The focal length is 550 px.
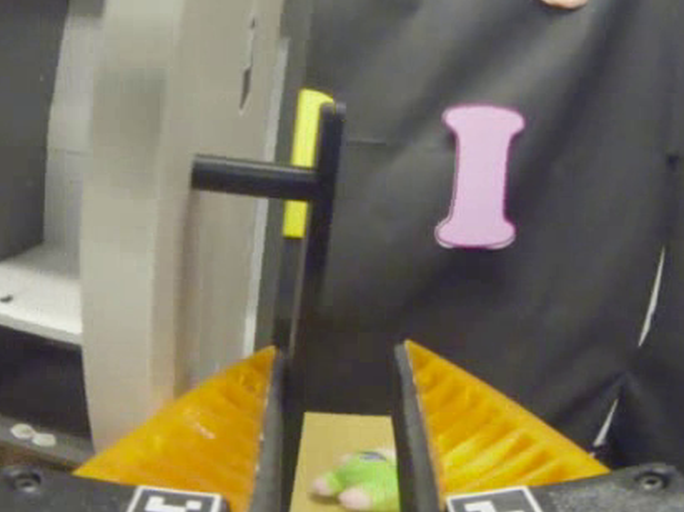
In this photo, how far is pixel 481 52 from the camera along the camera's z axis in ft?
3.135

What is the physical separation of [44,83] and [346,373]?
85.0 cm

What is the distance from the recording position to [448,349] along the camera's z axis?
111.2 cm

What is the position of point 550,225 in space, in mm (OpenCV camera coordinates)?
(427, -57, 1038)

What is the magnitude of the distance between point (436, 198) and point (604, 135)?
1.292 ft

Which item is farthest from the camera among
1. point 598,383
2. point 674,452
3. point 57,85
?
point 598,383

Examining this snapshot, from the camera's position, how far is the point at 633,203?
102.2 cm

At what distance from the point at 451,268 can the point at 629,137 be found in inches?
19.51

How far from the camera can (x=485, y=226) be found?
1.032m

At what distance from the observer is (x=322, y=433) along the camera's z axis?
1.027m

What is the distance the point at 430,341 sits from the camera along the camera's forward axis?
43.52 inches

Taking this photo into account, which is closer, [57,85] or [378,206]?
[57,85]

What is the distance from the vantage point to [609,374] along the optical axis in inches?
44.74

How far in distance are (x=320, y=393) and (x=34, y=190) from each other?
0.745m

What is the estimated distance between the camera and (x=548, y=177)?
1014mm

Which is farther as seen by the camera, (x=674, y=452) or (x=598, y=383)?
(x=598, y=383)

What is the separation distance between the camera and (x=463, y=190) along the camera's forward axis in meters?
1.014

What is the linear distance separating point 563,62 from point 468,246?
468 mm

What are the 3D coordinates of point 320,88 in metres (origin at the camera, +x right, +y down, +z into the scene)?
(-0.042, -0.361, 0.971)

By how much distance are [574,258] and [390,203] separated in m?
0.420

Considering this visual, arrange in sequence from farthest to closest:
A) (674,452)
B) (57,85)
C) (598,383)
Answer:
(598,383) > (674,452) > (57,85)

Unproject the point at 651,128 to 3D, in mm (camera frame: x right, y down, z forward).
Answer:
(674, -277, 983)
